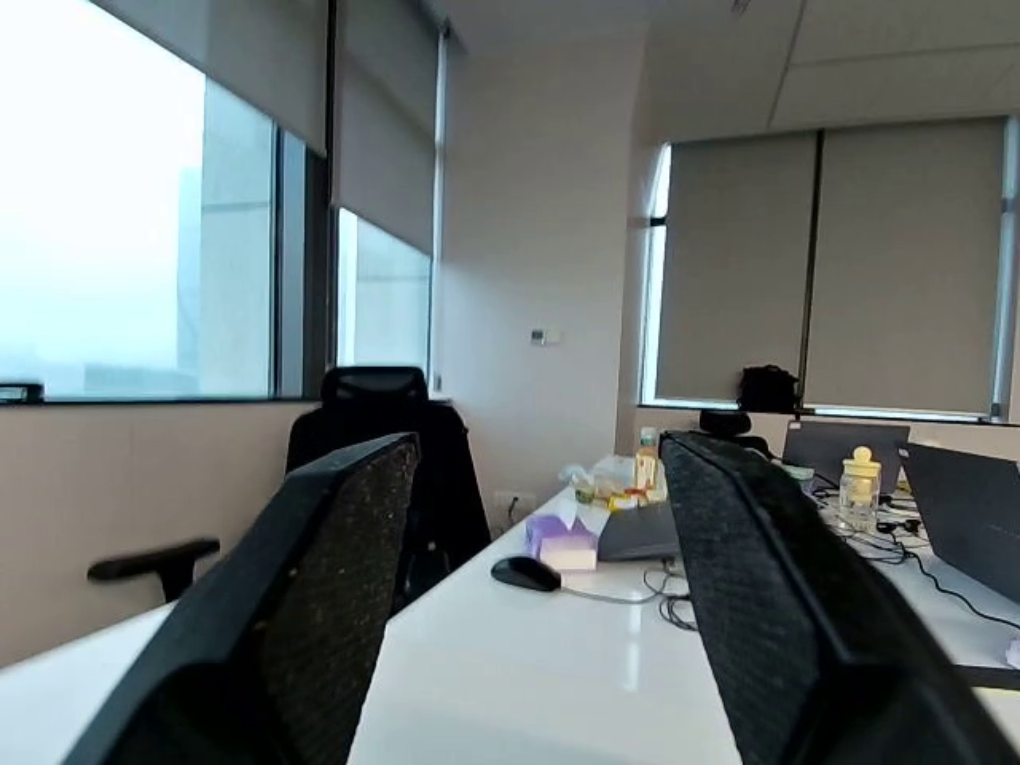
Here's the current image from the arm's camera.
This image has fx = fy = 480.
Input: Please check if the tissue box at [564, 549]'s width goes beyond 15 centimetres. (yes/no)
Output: no
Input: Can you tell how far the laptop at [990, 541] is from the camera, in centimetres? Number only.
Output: 72.3
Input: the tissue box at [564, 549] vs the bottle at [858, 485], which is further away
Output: bottle
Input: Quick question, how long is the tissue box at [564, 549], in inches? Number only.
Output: 4.3
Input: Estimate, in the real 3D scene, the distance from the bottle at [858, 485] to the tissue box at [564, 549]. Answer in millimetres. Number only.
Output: 740
